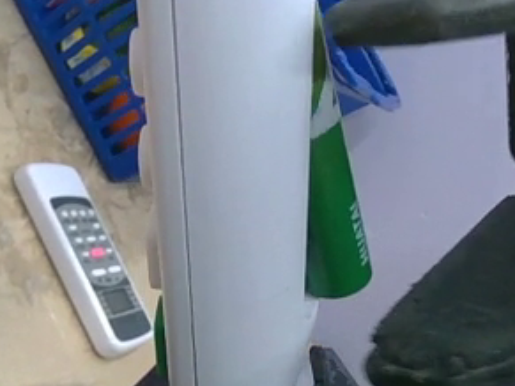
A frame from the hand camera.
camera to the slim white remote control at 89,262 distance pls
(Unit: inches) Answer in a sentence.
The slim white remote control at 89,262 sits 17.1 inches from the camera.
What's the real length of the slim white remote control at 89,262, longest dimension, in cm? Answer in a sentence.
Judging from the image, the slim white remote control at 89,262 is about 13.4 centimetres long.
